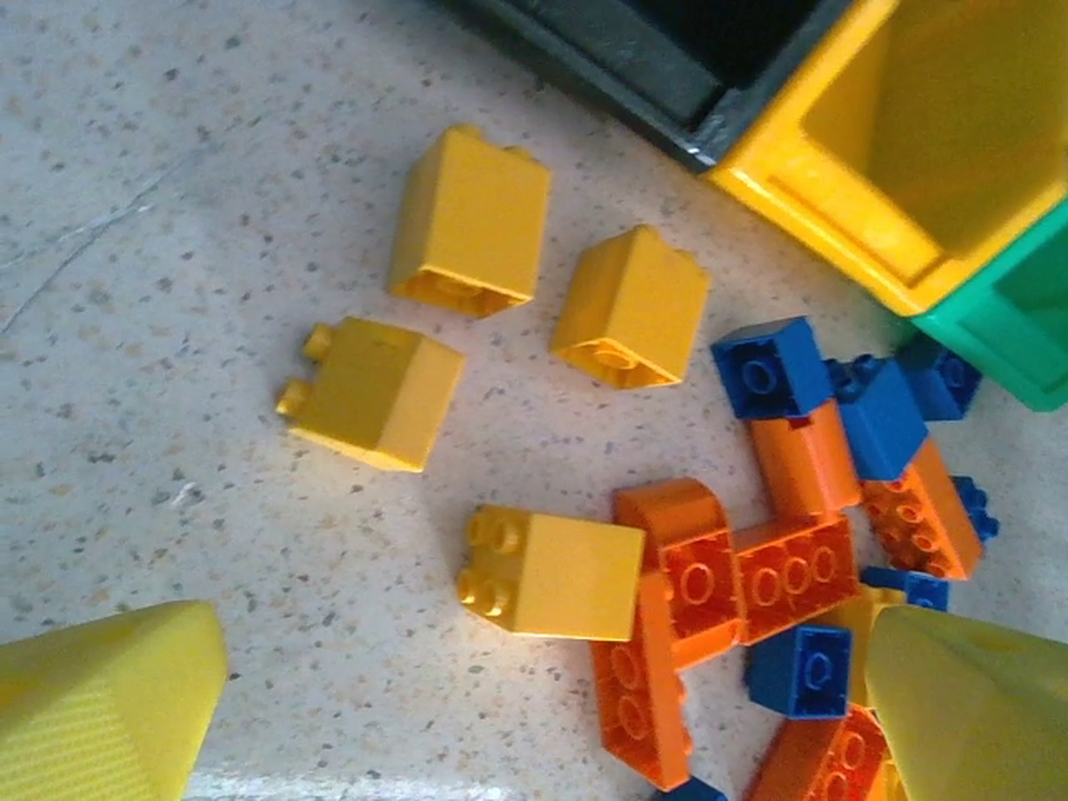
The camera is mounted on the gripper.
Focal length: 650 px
Please estimate the real-world length of the yellow brick near (x=543, y=574), taking its longest visible dimension. I need it in metres.
0.048 m.

Next, the distance between the yellow brick near (x=543, y=574) and the yellow bin near (x=906, y=154). I need it in metres.
0.255 m.

For my lab report, what is the width of the yellow brick near (x=543, y=574)? I need it in metres.
0.030 m.

The orange lego near (x=680, y=516) and the yellow brick near (x=543, y=574): which one is nearer to the camera?
The yellow brick.

How far off is the yellow bin from whoever took this picture? I need it in metres.
0.287 m.

